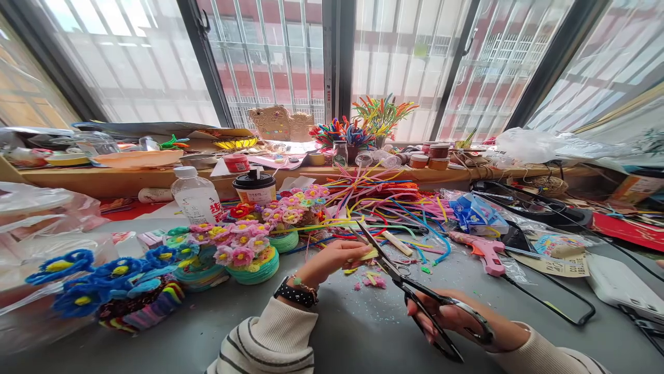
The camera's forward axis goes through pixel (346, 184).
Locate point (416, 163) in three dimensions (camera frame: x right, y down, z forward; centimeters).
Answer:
(26.5, -10.7, 62.2)

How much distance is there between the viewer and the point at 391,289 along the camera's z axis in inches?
11.09

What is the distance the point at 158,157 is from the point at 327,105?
34.54 inches

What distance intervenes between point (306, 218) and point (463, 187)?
0.610 metres

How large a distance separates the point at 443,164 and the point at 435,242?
37.9 cm

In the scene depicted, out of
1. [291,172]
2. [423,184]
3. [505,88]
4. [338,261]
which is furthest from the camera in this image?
[505,88]

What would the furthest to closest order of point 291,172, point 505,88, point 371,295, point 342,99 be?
1. point 505,88
2. point 342,99
3. point 291,172
4. point 371,295

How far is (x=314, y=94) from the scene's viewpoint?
1.010 m

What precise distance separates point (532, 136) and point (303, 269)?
106.1cm

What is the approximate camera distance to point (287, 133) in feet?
3.499

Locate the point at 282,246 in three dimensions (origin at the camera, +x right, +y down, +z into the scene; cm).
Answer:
(-12.8, 16.6, 33.2)

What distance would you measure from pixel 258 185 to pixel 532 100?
70.72 inches

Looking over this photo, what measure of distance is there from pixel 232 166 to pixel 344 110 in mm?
822

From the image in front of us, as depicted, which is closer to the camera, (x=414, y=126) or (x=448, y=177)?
(x=448, y=177)

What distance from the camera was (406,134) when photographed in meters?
1.176

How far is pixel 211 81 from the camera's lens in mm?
883

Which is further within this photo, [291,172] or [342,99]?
[342,99]

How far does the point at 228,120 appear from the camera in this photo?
1017 millimetres

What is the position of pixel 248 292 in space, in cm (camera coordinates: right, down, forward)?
(-16.2, 23.8, 27.2)

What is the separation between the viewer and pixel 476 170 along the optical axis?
62.9 centimetres

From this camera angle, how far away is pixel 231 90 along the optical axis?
957 millimetres

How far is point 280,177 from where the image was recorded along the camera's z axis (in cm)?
54.5

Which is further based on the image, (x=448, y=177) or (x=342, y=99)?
(x=342, y=99)
